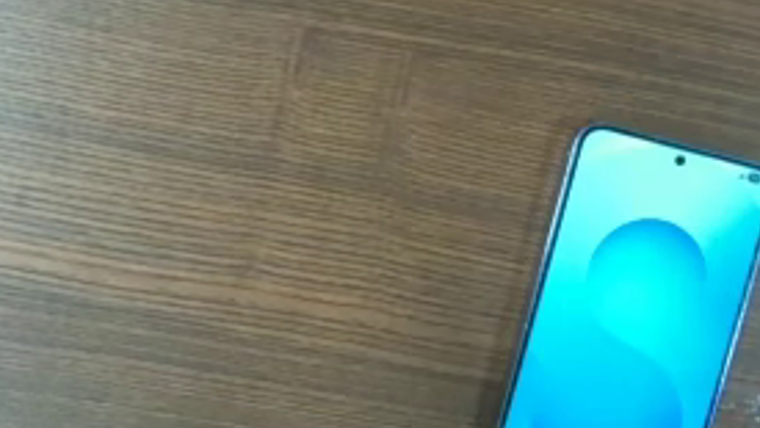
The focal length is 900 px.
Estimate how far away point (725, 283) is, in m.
0.299
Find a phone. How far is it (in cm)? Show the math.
Pixel: (664, 205)
Edge pixels: (526, 328), (723, 381)
Span in pixels = √((723 - 526)² + (381 - 328)²) = 204 px
Actual span ≈ 7.0 cm
Distance = focal length · actual span / span in pixels = 900 · 7.0 / 204 = 30.9 cm
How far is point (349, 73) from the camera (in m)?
0.297
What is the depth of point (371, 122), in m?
0.298
